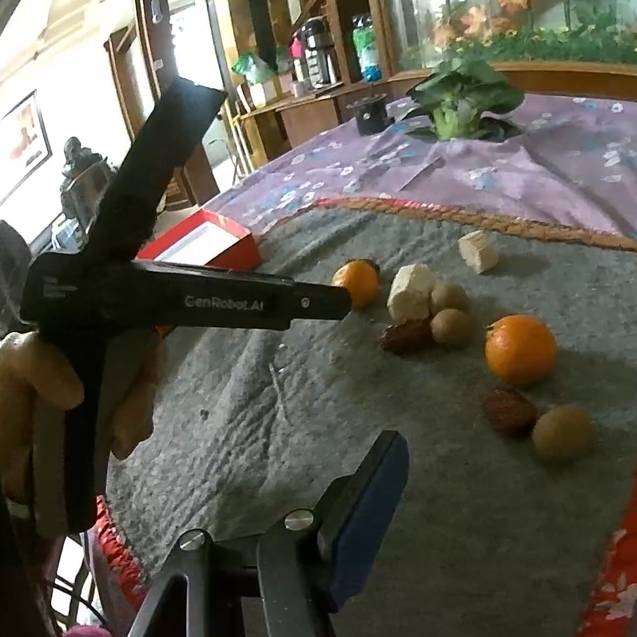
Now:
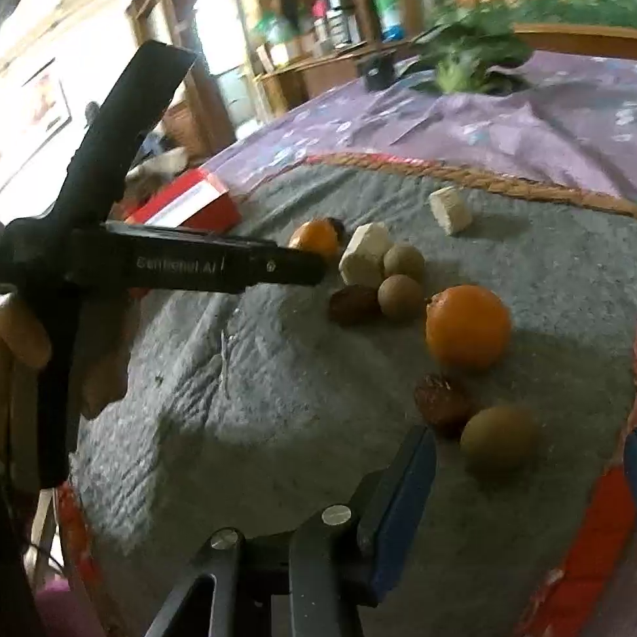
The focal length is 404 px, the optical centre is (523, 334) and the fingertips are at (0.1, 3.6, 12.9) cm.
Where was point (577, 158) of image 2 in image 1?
[579, 201]
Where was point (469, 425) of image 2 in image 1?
[537, 425]
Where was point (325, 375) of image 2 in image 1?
[389, 398]
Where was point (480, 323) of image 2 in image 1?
[533, 344]
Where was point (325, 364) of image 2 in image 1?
[388, 389]
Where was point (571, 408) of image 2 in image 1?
[610, 408]
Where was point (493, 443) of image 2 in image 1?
[561, 435]
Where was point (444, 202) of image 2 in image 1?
[475, 245]
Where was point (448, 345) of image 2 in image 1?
[509, 364]
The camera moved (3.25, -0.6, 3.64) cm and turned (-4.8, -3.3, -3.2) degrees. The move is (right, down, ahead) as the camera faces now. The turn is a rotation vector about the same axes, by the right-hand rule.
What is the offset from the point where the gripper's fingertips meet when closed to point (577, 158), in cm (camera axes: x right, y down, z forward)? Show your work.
Same point in image 1: (579, 201)
Lens distortion: large, but it mostly cancels out here
Corrected for the turn = (579, 201) rotated by (4.8, 3.3, 3.2) degrees = (614, 165)
Shift in x = 614 - 577 = 37 px
Pixels from centre = 614 - 523 = 91 px
Depth = (focal length × move right - pixels from centre × move ahead) / shift = (404 × 3.25 - 91 × 3.64) / 37 = (1313 - 331.24) / 37 = 981.76 / 37 = 26.5 cm
Right of the camera ≈ 3.9 cm
Down from the camera ≈ -12.4 cm
From the fingertips = (right, down, depth) - fingertips = (3.9, -12.4, 26.5) - (0.1, 3.6, 12.9) = (3.8, -16.0, 13.6) cm
If I closed now, would that point be between the fingertips? no
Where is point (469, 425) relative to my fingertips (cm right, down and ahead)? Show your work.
Same point in image 1: (537, 425)
Lens distortion: small
Corrected for the turn = (537, 425) rotated by (4.8, 3.3, 3.2) degrees = (556, 392)
Shift in x = 556 - 469 = 87 px
Pixels from centre = 556 - 523 = 33 px
Depth = (focal length × move right - pixels from centre × move ahead) / shift = (404 × 3.25 - 33 × 3.64) / 87 = (1313 - 120.12) / 87 = 1192.88 / 87 = 13.7 cm
Right of the camera = (x - centre x) × depth / focal length = (469 - 523) × 13.7 / 404 = -1.8 cm
Down from the camera = (y - centre y) × depth / focal length = (425 - 334) × 13.7 / 404 = 3.1 cm
From the fingertips = (right, down, depth) - fingertips = (-1.8, 3.1, 13.7) - (0.1, 3.6, 12.9) = (-1.9, -0.5, 0.8) cm
If I closed now, would that point be between the fingertips? maybe
